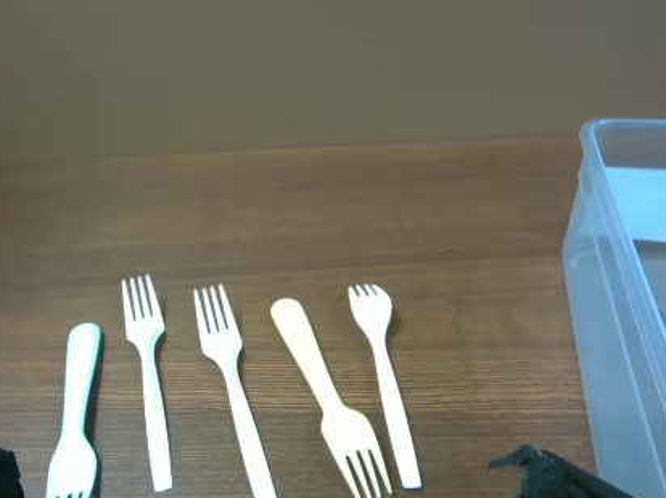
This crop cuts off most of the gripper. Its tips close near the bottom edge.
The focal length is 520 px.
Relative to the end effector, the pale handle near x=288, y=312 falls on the right.
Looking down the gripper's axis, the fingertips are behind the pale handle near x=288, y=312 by 255 millimeters.
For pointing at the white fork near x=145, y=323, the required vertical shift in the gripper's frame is down.
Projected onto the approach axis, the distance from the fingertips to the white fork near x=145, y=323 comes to 254 millimeters.
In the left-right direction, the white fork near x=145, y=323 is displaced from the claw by 91 millimeters to the left.
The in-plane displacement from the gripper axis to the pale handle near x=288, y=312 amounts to 11 millimeters to the right and 105 millimeters down.
